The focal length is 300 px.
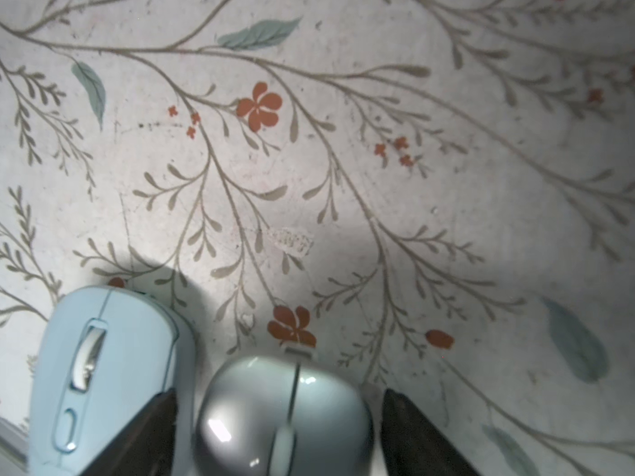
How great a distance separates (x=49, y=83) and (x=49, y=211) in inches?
1.95

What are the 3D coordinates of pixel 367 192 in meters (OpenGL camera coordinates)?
(0.015, 0.014, -0.101)

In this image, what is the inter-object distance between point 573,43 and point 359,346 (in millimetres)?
100

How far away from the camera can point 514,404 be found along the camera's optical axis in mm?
102

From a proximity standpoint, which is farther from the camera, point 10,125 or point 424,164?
point 10,125

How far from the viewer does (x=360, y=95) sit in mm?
98

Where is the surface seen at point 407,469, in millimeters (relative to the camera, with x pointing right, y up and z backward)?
(25, -61, -89)

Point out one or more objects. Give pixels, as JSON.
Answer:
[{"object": "silver mouse", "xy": [284, 436]}]

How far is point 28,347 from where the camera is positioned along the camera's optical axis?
131 mm

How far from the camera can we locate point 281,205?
105 millimetres

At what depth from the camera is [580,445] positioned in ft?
0.330

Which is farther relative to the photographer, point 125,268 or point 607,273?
point 125,268

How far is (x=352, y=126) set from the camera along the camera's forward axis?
0.099m

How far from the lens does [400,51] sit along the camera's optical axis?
0.095 metres

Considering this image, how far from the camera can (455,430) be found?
10.5cm

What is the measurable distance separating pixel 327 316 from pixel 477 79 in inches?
3.20

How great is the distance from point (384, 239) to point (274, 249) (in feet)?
0.123

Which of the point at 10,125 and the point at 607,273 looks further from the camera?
the point at 10,125
